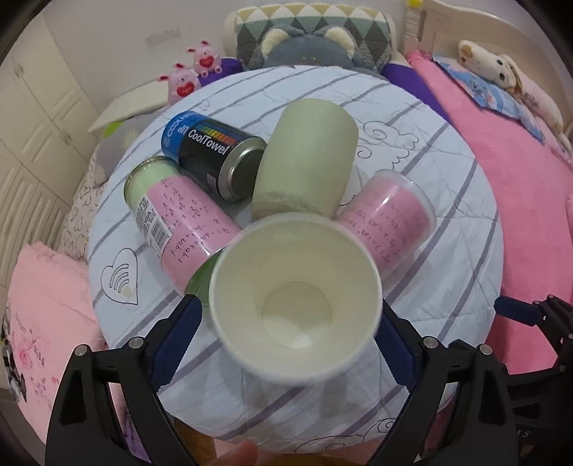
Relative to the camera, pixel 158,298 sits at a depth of 174mm.
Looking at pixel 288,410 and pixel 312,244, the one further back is pixel 288,410.
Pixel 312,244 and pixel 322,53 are 811mm apart.
